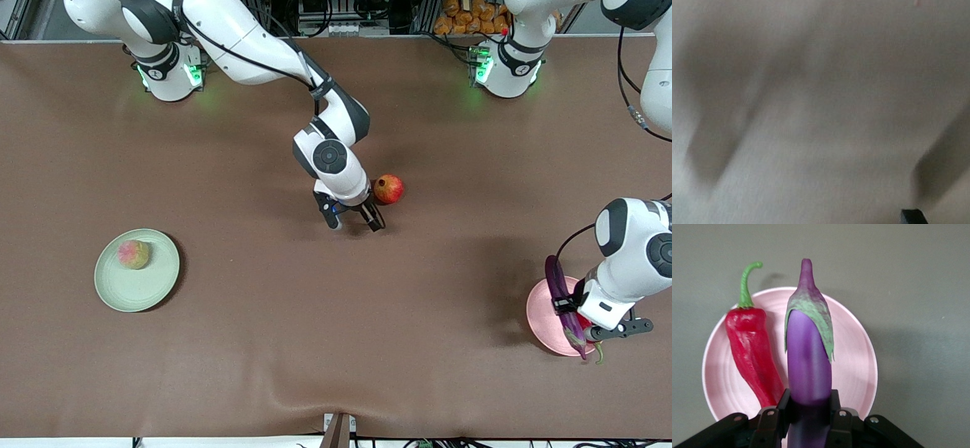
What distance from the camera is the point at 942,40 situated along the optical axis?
0.132 metres

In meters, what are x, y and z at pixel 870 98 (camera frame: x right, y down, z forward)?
(0.018, -0.005, 0.143)

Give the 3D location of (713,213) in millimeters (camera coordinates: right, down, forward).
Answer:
(-46, 43, 172)

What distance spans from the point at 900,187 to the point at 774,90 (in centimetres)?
6.3

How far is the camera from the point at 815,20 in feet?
0.430

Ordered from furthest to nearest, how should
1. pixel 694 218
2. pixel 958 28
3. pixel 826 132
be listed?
pixel 694 218, pixel 826 132, pixel 958 28

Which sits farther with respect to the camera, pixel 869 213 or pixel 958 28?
pixel 869 213

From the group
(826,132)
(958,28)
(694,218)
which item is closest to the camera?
(958,28)

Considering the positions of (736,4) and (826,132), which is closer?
(736,4)

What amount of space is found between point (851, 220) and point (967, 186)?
48mm

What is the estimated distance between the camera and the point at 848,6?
0.128 meters

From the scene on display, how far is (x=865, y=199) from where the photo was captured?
0.164m

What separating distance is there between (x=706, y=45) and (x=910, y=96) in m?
0.074

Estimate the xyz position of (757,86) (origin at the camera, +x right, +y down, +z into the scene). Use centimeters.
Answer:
(-2.3, -0.9, 14.3)

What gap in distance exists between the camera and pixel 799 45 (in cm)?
13.5

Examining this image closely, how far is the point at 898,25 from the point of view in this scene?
130 millimetres

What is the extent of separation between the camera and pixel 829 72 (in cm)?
13.9

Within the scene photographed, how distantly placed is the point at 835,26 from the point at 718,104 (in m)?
0.053

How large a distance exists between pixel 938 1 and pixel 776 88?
63 millimetres

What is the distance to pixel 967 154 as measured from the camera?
0.152 metres

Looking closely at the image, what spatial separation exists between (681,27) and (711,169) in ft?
0.193

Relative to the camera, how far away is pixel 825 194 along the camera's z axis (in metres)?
0.164

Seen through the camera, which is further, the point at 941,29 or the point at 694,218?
the point at 694,218
